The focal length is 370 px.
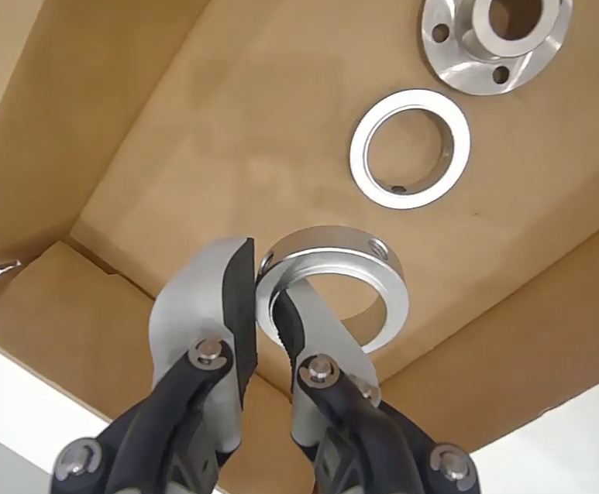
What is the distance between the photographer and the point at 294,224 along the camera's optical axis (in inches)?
7.56

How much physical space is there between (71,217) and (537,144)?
22.8 centimetres

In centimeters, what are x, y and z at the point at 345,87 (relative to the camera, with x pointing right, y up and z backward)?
(2.0, 6.9, -16.7)

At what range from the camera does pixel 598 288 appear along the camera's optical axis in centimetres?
17.0

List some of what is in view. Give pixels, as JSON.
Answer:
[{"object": "flanged metal hub", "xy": [495, 18]}, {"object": "silver collar ring", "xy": [332, 280]}]

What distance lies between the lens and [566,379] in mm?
155

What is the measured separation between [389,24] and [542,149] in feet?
0.283

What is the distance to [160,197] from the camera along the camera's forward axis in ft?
0.623

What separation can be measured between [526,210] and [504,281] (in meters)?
0.038

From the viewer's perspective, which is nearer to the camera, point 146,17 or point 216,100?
point 146,17

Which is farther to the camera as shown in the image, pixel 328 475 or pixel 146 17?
pixel 146 17

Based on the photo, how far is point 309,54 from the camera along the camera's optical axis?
16.3cm

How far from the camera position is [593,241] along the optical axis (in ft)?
0.609

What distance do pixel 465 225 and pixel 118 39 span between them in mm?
170

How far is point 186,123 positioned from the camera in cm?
17.6

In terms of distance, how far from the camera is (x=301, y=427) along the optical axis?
0.283 feet

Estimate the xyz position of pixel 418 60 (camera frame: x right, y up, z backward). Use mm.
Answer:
(49, 77, -162)

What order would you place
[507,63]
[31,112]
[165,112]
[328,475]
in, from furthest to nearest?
1. [165,112]
2. [507,63]
3. [31,112]
4. [328,475]
